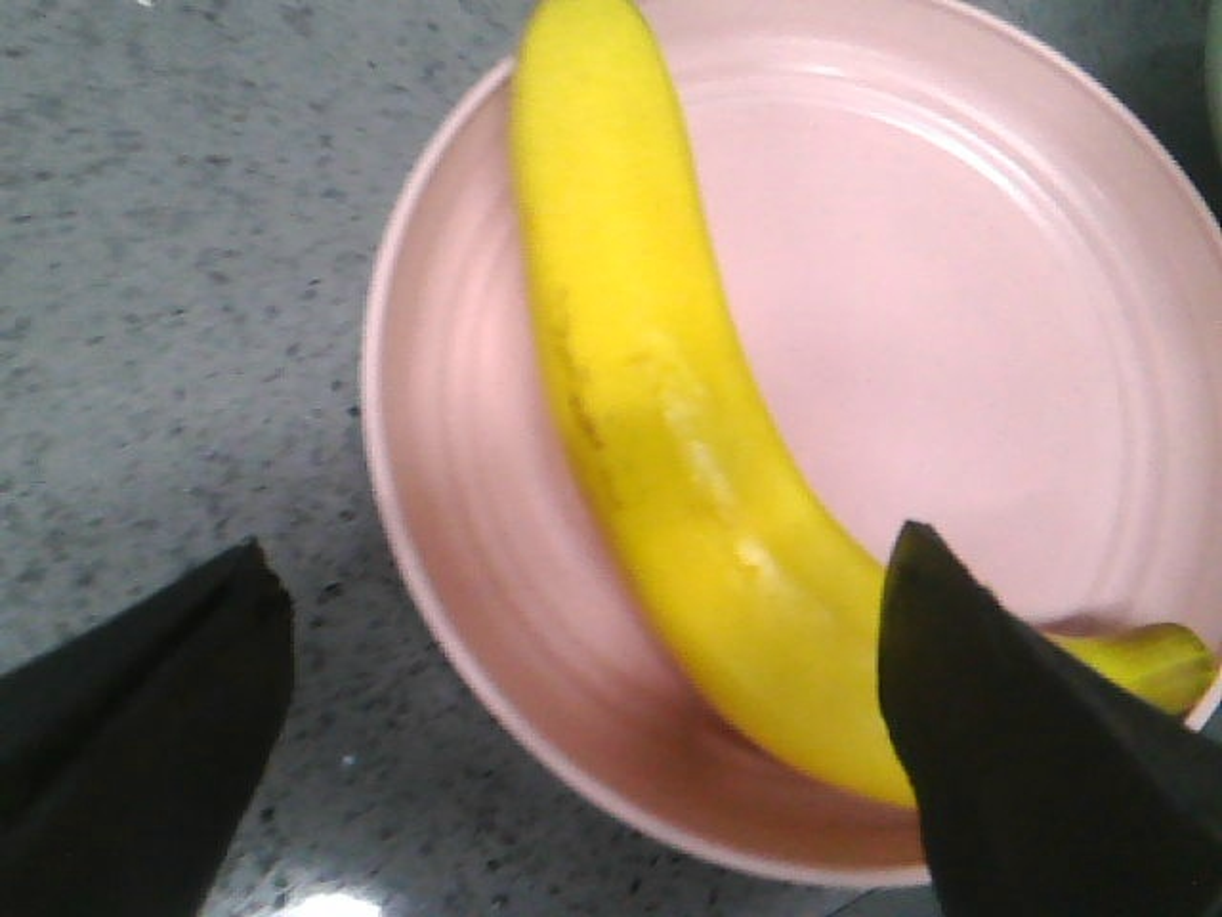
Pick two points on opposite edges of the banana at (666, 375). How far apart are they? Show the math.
Actual span ≈ 15.5 cm
Opposite edges: (522, 41), (844, 788)
Span in the image = √((844 − 522)² + (788 − 41)²) = 813 px
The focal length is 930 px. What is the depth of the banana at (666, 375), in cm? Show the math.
Distance from the camera = focal length × actual span / span in the image = 930 × 15.5 / 813 = 17.7 cm
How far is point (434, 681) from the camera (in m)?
0.189
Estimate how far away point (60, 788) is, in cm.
6.5
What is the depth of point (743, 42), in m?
0.227
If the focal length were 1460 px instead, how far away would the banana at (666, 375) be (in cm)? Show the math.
Distance from the camera = focal length × actual span / span in the image = 1460 × 15.5 / 813 = 27.8 cm
